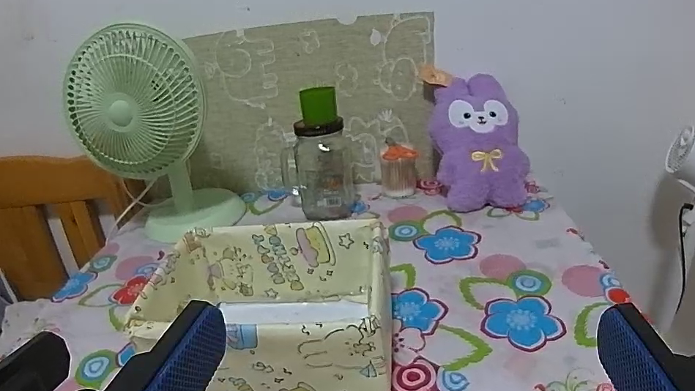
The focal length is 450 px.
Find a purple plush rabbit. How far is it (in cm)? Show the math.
Pixel: (480, 145)
Endpoints: (435, 151), (518, 139)
Apparent size = √((518 - 435)² + (151 - 139)²) = 84 px
Physical size ≈ 12.7 cm
Distance = focal length × physical size / apparent size = 450 × 12.7 / 84 = 68.0 cm
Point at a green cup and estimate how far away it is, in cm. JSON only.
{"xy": [318, 105], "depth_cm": 60.3}
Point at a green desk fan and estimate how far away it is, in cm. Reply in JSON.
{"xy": [140, 123], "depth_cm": 49.6}
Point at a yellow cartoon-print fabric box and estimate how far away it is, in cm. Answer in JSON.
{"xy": [297, 365], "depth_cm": 28.6}
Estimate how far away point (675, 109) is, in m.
0.78
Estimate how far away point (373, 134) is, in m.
0.76
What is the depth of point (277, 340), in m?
0.28
